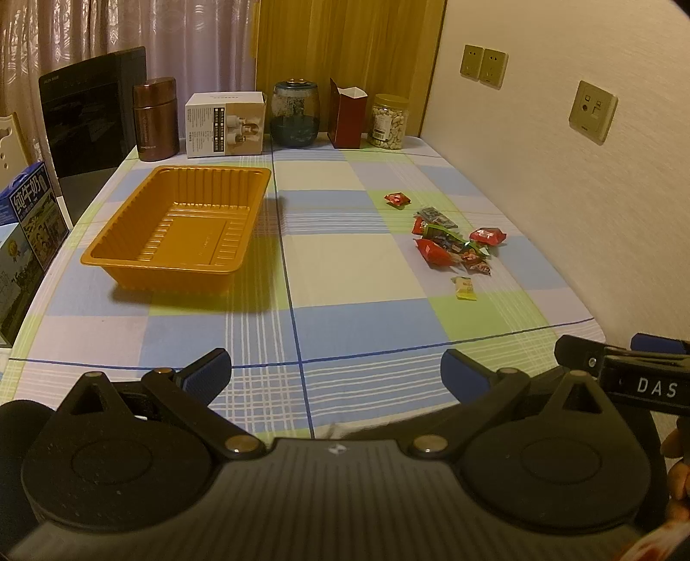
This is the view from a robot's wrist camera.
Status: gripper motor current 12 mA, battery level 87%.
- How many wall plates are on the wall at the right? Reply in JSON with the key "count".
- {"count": 3}
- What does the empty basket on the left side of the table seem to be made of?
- plastic
- Guess how far the lone red packet at column 398, row 200 is from the lens. Use a full sentence.
- The z-distance from the camera to the lone red packet at column 398, row 200 is 57.6 centimetres.
- Estimate the camera's range to the brown flask at column 155, row 119. Use a full sentence.
- The image puts the brown flask at column 155, row 119 at a depth of 59.9 centimetres.
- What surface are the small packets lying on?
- a table with a checked cloth
- Is the spot at column 91, row 112 nearer to the point the photo was taken from than the empty orange plastic tray at column 181, row 225?
- No
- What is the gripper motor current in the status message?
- 12 mA
